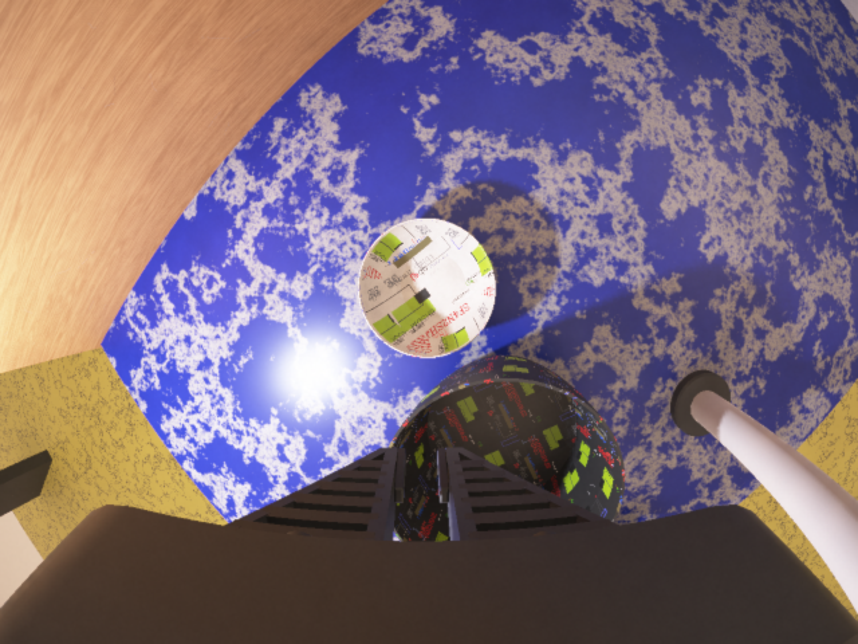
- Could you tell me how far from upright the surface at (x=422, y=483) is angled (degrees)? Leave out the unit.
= 7
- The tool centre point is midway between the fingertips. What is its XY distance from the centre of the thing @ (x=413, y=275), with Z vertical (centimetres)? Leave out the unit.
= 6
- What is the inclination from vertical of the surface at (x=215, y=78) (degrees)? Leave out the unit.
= 0
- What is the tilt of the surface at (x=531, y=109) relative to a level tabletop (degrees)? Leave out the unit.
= 0
